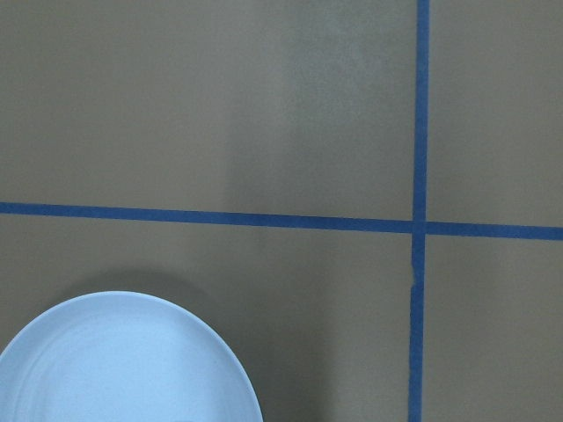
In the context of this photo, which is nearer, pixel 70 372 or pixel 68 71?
pixel 70 372

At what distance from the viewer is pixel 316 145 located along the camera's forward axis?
0.333m

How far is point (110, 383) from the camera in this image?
0.325 m

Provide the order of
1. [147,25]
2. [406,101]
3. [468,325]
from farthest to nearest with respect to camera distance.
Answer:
[147,25]
[406,101]
[468,325]

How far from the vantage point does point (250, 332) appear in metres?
0.325

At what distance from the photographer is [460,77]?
326 mm

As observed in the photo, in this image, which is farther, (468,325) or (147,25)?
(147,25)

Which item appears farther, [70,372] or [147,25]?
[147,25]

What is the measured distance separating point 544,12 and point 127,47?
0.350m

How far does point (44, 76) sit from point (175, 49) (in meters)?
0.123

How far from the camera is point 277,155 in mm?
335

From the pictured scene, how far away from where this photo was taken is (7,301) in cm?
34.8

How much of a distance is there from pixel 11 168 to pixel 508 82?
42.5cm

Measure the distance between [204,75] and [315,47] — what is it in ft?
0.319

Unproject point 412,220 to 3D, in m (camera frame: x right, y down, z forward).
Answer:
(0.101, 0.008, 0.319)

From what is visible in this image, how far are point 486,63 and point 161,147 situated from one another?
27.4cm

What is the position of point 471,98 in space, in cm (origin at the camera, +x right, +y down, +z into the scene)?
(15.0, -8.8, 32.3)

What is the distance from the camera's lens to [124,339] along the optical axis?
0.326m

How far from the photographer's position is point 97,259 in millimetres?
344

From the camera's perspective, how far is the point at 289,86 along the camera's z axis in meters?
0.340

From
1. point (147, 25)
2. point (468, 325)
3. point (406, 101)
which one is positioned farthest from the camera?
point (147, 25)

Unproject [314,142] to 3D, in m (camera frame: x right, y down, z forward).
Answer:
(0.026, -0.055, 0.333)

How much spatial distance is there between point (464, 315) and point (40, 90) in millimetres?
404
